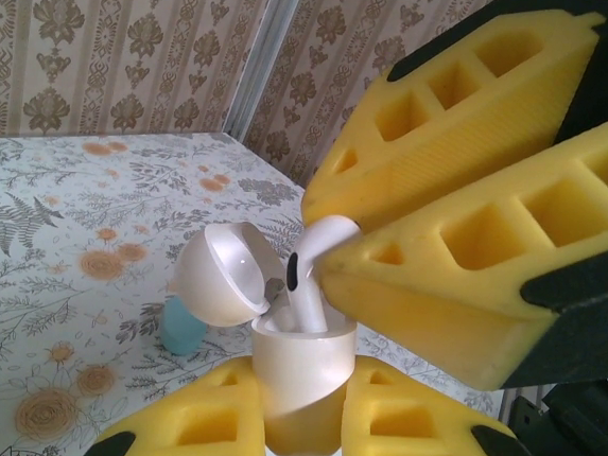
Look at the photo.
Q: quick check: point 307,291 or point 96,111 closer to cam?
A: point 307,291
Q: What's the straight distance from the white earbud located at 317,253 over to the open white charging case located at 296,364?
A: roughly 2.2 cm
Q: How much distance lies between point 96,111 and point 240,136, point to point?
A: roughly 35.2 cm
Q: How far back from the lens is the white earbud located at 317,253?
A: roughly 8.3 cm
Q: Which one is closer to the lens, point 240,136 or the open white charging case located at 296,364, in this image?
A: the open white charging case located at 296,364
